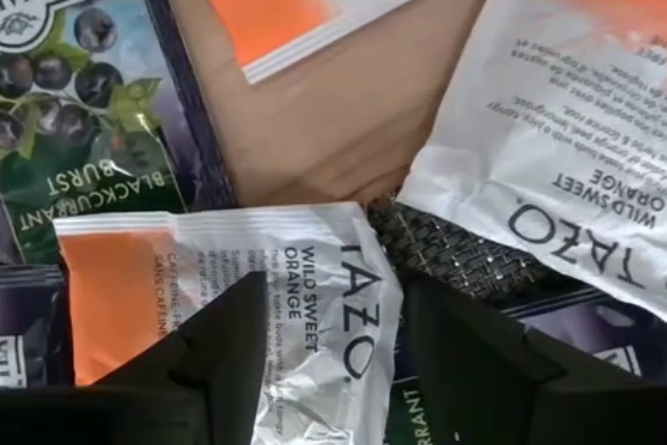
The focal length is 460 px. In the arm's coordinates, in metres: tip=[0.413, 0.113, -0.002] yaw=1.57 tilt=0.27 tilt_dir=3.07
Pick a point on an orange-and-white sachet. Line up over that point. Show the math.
Orange-and-white sachet: at (327, 323)
Going straight down, the gripper lands at: (342, 288)
Gap right in the picture ≈ -0.004 m
Gap up in the picture ≈ -0.006 m
Picture right, in the arm's axes = (cos(yaw), sin(yaw)) = (cos(1.57), sin(1.57)) = (0.001, 1.000)
Picture up, in the arm's axes = (-sin(yaw), cos(yaw)) = (-1.000, 0.001)
Move = gap right × picture right + gap up × picture up = -0.004 × (0.001, 1.000) + (-0.006) × (-1.000, 0.001) = (0.006, -0.004) m
Target = tip + move = (0.413, 0.113) + (0.006, -0.004) = (0.419, 0.109) m
Length of the move = √(0.006² + (-0.004)²) = 0.007 m
Lined up already (within 0.02 m)? 0.007 < 0.02, so yes
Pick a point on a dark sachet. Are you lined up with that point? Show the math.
Dark sachet: at (38, 97)
Going straight down, the gripper lands at: (342, 288)
Gap right in the picture ≈ -0.070 m
Gap up in the picture ≈ 0.044 m
Picture right, in the arm's axes = (cos(yaw), sin(yaw)) = (cos(1.57), sin(1.57)) = (0.001, 1.000)
Picture up, in the arm's axes = (-sin(yaw), cos(yaw)) = (-1.000, 0.001)
Move = gap right × picture right + gap up × picture up = -0.070 × (0.001, 1.000) + 0.044 × (-1.000, 0.001) = (-0.044, -0.070) m
Target = tip + move = (0.413, 0.113) + (-0.044, -0.070) = (0.369, 0.043) m
Length of the move = √((-0.044)² + (-0.070)²) = 0.083 m
Lined up (within 0.02 m)? 0.083 ≥ 0.02, so no
